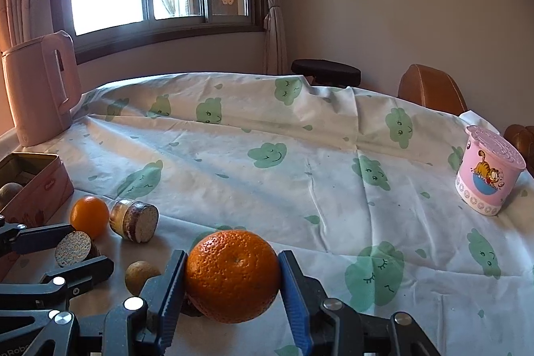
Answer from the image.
depth reading for the smooth orange @ (231, 268) = 3.9 inches
the smooth orange @ (231, 268) width estimate = 1.6 inches
depth of the smooth plastic kettle = 13.4 inches
